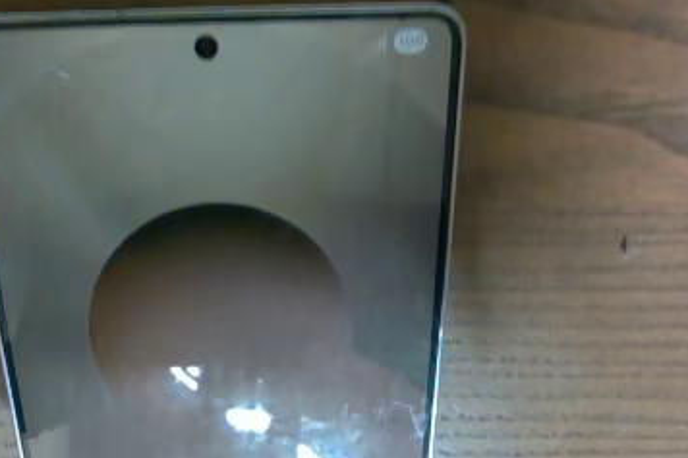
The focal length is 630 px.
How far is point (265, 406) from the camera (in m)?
0.113
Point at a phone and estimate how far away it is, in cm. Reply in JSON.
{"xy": [209, 147], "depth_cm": 9.7}
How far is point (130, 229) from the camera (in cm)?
10.1
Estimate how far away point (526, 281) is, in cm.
11.8
